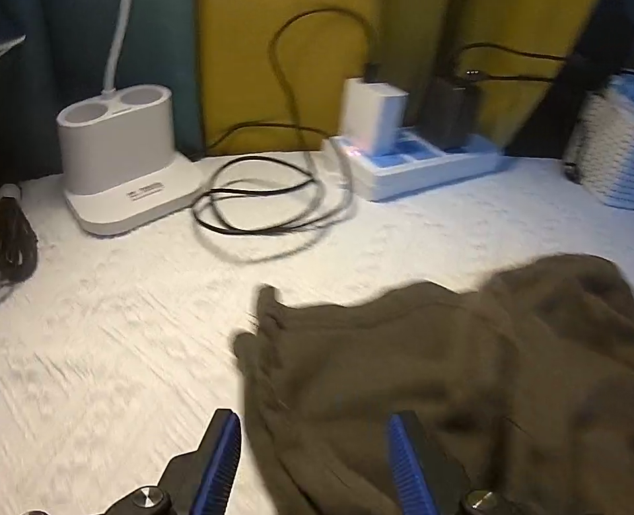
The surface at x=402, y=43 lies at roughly 0.307 m from the camera.
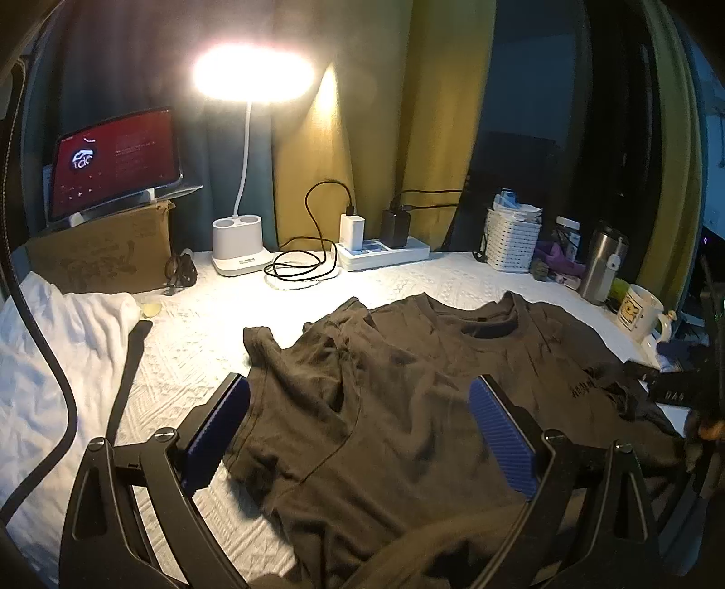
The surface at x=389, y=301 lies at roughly 0.389 m from the camera.
